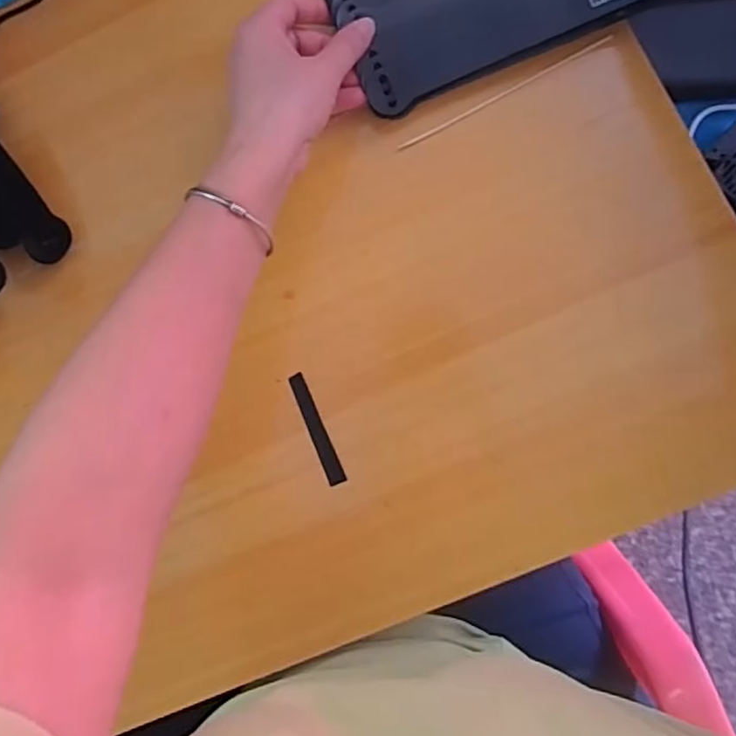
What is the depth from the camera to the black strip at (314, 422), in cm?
37.0
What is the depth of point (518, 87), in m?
0.358
